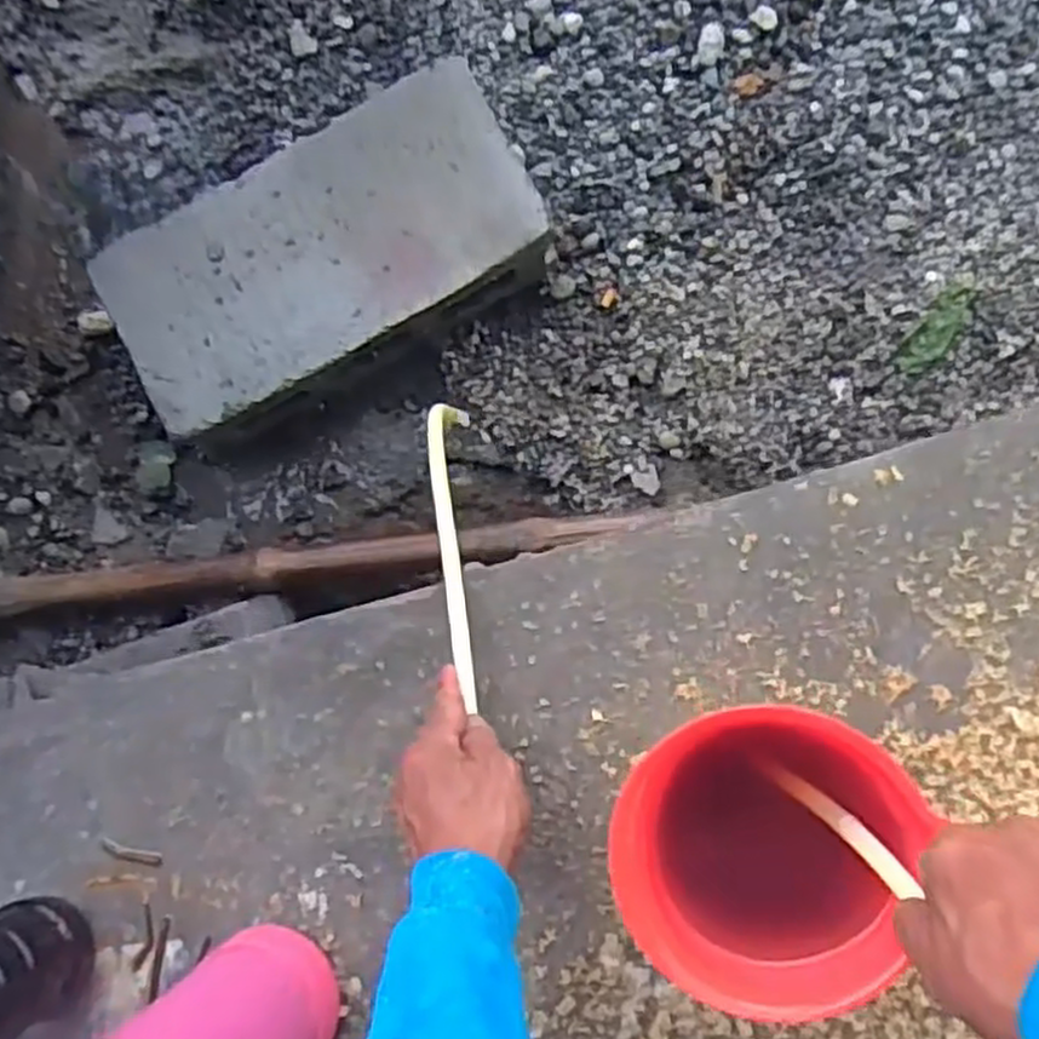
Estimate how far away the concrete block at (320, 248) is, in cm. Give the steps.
Endpoints: (134, 364), (518, 155)
Physical span ~ 41.4 cm
Span in the image = sqrt((518 - 134)**2 + (364 - 155)**2) = 437 px
Focal length ~ 910 px
Depth = focal length * physical span / span in the image = 910 * 41.4 / 437 = 86.2 cm
